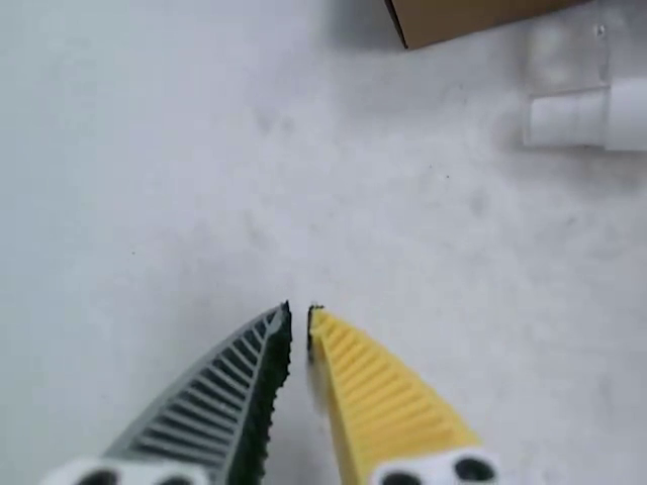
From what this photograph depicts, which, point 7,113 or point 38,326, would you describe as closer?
point 38,326

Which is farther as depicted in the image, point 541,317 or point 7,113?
point 7,113

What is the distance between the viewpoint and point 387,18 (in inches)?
8.67

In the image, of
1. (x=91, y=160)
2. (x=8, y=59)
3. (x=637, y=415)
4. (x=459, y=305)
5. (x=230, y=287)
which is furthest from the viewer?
(x=8, y=59)

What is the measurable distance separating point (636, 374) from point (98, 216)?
24.4cm

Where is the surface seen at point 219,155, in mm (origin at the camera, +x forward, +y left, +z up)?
(228, 53, 44)

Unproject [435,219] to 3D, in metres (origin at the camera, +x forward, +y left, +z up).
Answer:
(0.177, -0.043, 0.009)

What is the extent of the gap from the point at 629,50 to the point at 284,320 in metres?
0.165

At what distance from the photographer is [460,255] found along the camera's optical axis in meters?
0.169

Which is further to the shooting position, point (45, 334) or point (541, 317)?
point (45, 334)

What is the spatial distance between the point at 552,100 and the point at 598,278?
0.068 metres

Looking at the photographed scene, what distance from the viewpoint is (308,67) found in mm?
227

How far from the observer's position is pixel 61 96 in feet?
0.946

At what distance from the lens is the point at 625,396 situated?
137mm

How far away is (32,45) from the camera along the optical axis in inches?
12.58

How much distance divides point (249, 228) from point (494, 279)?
10.7 centimetres

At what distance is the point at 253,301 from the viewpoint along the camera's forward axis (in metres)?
0.193

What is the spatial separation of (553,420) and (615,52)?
0.138 metres

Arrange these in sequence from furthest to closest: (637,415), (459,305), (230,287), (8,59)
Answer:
(8,59)
(230,287)
(459,305)
(637,415)

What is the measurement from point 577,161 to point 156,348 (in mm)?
186

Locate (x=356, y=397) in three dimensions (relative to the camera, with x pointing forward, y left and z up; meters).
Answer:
(0.097, -0.007, -0.033)

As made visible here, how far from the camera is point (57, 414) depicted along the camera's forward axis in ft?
0.679

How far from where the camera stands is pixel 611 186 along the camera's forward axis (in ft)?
0.521
